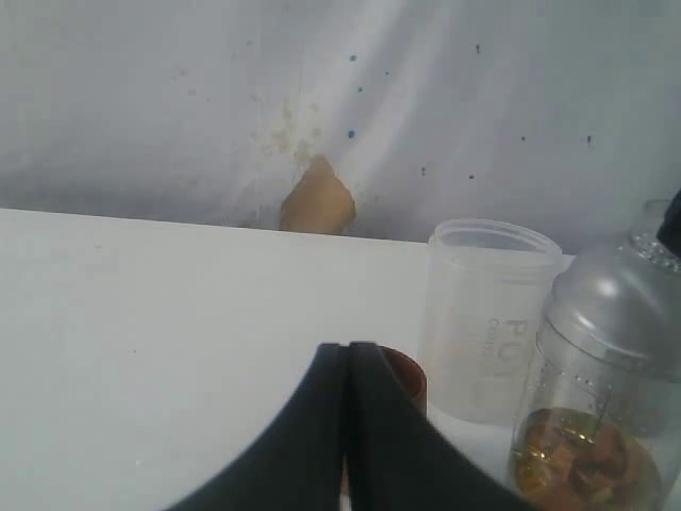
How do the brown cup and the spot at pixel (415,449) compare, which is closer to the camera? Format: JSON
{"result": "spot at pixel (415,449)"}
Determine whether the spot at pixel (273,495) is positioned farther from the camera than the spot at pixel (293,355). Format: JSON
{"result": false}
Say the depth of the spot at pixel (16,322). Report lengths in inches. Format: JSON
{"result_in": 20.0}
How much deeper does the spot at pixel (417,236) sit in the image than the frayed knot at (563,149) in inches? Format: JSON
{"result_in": null}
